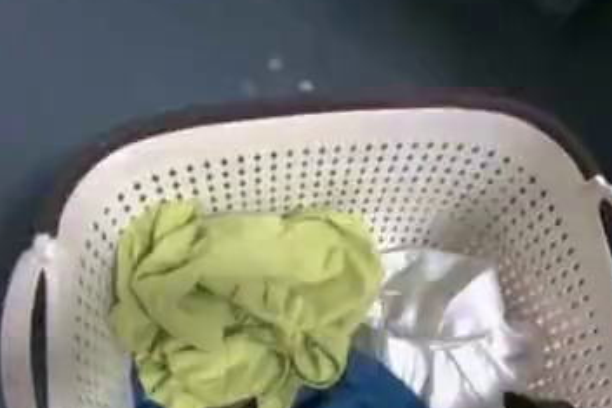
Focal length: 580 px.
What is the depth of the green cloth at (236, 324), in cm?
47.0
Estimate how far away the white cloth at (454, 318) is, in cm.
51.5
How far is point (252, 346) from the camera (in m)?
0.47
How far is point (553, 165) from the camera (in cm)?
44.0
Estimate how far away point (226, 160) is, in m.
0.44
